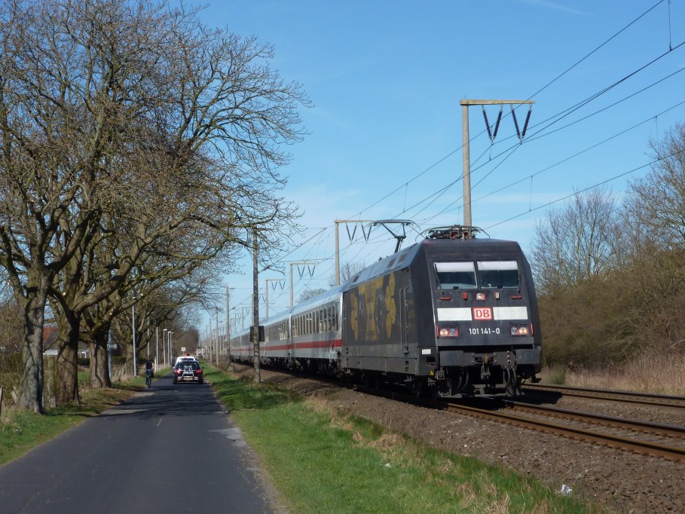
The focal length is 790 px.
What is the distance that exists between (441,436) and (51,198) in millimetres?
11059

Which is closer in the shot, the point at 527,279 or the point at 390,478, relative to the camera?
the point at 390,478

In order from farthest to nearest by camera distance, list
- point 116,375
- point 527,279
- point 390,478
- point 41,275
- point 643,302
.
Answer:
point 116,375 → point 643,302 → point 41,275 → point 527,279 → point 390,478

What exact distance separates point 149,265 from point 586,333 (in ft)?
55.7

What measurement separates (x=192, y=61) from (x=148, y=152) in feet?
11.5

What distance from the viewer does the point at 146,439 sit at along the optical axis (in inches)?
599

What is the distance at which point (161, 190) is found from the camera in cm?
1811

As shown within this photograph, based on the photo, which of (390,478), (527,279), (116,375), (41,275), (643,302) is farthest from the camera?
(116,375)

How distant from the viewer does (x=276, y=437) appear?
47.5 ft

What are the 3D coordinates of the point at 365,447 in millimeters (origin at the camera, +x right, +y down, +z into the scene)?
(346, 2906, 12082)

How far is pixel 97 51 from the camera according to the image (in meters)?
19.4

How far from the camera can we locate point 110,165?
20334 millimetres

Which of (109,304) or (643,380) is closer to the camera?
(643,380)

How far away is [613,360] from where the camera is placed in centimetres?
2916

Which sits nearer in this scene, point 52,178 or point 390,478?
point 390,478

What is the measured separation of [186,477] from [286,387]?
857 inches

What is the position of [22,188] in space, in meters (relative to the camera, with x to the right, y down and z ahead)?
(-7.31, -1.58, 18.21)

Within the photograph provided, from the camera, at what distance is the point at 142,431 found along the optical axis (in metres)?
16.7

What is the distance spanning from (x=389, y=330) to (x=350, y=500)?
1133cm

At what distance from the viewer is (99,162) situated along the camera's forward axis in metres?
19.9

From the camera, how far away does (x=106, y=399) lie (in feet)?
91.7

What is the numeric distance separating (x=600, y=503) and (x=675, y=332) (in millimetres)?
19180

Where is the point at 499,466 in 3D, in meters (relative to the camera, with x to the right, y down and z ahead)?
(2.00, 2.68, 10.08)
